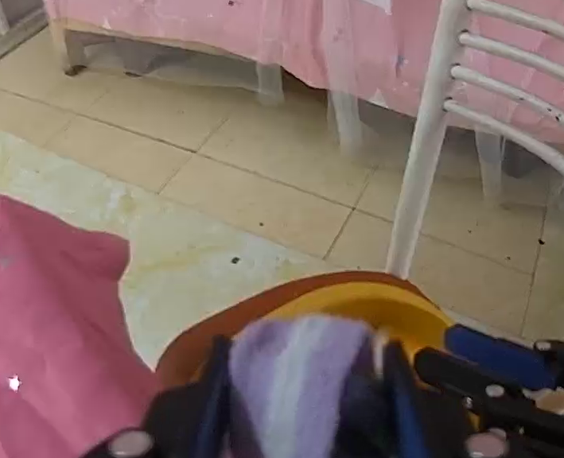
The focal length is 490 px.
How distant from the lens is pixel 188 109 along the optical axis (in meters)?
1.573

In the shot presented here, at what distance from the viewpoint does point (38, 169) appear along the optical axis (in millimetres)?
1427

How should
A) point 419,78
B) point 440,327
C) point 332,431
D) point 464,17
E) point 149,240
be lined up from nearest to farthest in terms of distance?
point 332,431
point 440,327
point 464,17
point 419,78
point 149,240

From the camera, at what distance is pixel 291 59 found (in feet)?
4.103

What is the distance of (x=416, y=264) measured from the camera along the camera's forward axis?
1.163 m

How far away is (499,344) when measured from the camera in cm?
20.2

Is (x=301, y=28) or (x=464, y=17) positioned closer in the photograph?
(x=464, y=17)

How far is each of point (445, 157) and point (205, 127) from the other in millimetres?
737

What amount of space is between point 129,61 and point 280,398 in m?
1.826

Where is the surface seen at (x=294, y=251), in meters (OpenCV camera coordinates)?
(0.031, 0.055, 1.202)

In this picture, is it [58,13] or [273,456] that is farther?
[58,13]

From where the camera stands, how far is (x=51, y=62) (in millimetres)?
1849

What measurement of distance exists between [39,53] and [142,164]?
102.9 centimetres

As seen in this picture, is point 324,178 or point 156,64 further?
point 156,64

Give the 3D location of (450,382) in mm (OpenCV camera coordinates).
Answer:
(70, 64, 189)

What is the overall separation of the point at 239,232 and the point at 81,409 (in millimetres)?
1059

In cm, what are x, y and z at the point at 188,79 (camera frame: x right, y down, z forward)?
(-32.8, -51.9, 162.5)

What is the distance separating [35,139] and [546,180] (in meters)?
1.636

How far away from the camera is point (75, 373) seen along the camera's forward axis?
20.2cm

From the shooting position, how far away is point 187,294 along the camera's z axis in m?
1.132

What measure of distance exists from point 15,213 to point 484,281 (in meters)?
1.085

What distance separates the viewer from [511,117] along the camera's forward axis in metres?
1.048

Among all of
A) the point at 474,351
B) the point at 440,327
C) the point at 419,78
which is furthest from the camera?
the point at 419,78
